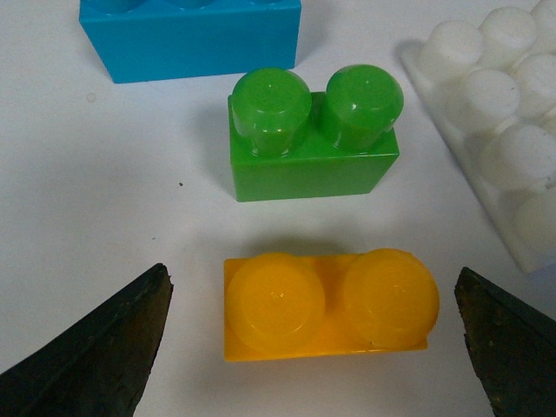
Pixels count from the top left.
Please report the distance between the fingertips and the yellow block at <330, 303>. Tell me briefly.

The Euclidean distance from the gripper fingertips to the yellow block at <330, 303> is 1.0 cm.

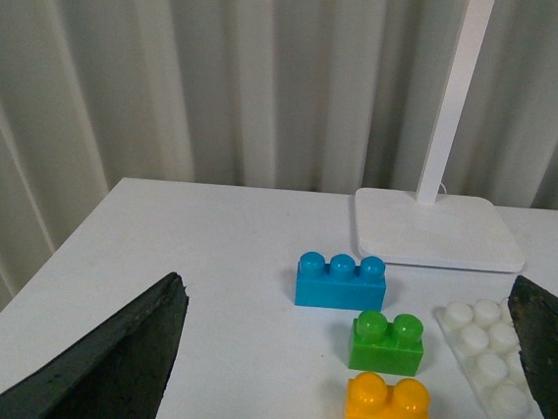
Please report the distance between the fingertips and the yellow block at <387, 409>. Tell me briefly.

The Euclidean distance from the gripper fingertips to the yellow block at <387, 409> is 24.1 cm.

